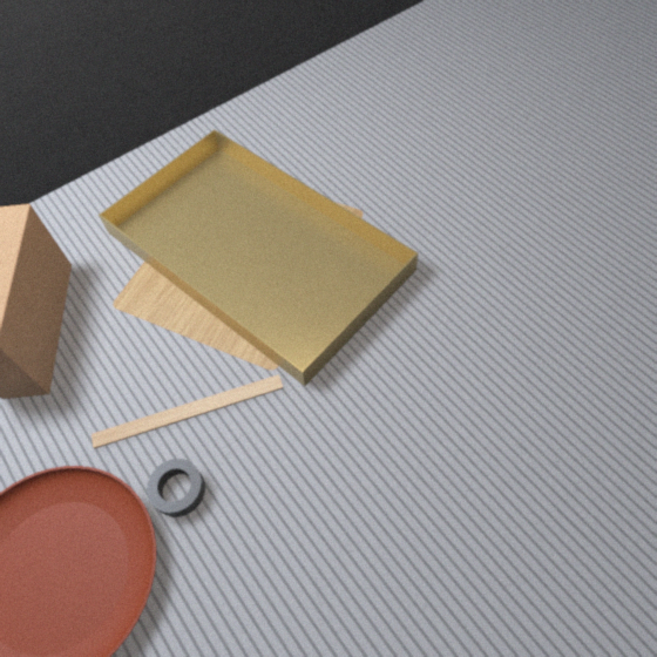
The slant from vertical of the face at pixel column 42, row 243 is 0 degrees.
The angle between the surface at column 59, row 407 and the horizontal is 0 degrees.
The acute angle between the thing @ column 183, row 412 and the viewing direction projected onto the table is 76 degrees.
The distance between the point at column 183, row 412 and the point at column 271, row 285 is 0.18 m.
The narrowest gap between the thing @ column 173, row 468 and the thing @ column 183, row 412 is 0.05 m.
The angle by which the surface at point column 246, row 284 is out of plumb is 90 degrees.
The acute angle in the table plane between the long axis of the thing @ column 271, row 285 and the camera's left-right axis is 41 degrees.
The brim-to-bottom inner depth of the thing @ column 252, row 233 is 0.03 m.
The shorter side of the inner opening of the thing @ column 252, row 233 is 0.19 m.
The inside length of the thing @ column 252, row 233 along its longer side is 0.34 m.
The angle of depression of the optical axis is 59 degrees.
